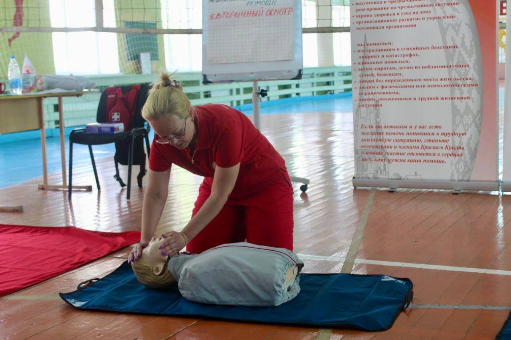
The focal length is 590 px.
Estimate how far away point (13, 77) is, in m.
4.50
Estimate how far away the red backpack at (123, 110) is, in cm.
473.8
